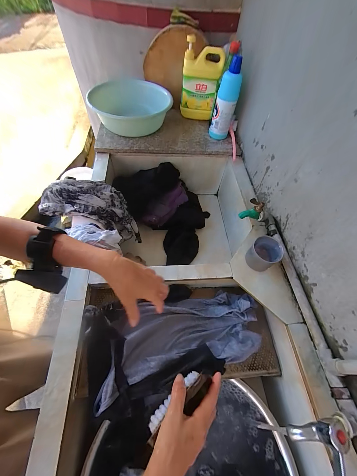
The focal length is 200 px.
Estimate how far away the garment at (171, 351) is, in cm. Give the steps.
Opposite edges: (86, 365), (259, 346)
True size ≈ 38.6 cm
Size in the image = √((259 - 86)² + (365 - 346)²) = 174 px
Distance = focal length · true size / size in the image = 200 · 38.6 / 174 = 44.4 cm
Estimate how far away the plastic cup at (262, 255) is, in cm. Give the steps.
Opposite edges: (276, 240), (253, 270)
True size ≈ 9.4 cm
Size in the image = √((276 - 253)² + (270 - 240)²) = 38 px
Distance = focal length · true size / size in the image = 200 · 9.4 / 38 = 49.5 cm
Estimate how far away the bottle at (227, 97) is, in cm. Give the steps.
Opposite edges: (238, 54), (216, 140)
True size ≈ 30.9 cm
Size in the image = √((238 - 216)² + (140 - 54)²) = 89 px
Distance = focal length · true size / size in the image = 200 · 30.9 / 89 = 69.4 cm
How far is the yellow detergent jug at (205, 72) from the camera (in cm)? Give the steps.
Opposite edges: (207, 45), (196, 120)
True size ≈ 28.4 cm
Size in the image = √((207 - 196)² + (120 - 45)²) = 76 px
Distance = focal length · true size / size in the image = 200 · 28.4 / 76 = 74.7 cm
